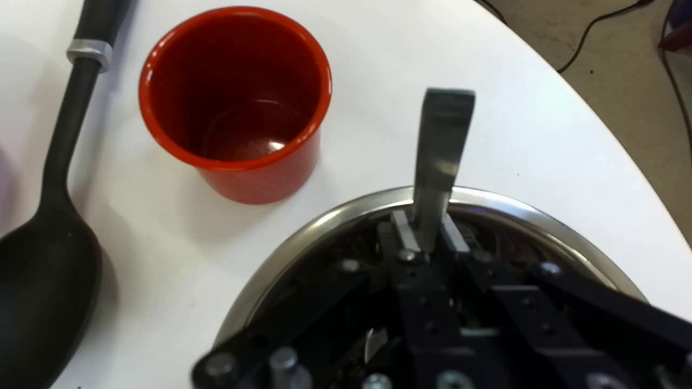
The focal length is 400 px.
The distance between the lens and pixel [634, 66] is one hundred thirty-two centimetres.
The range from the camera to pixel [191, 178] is twenty-six centimetres.
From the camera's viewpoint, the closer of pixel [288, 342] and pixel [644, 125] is pixel [288, 342].
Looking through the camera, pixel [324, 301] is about ten centimetres away.
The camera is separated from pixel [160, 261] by twenty-five centimetres.
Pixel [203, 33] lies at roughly twenty centimetres from the camera.
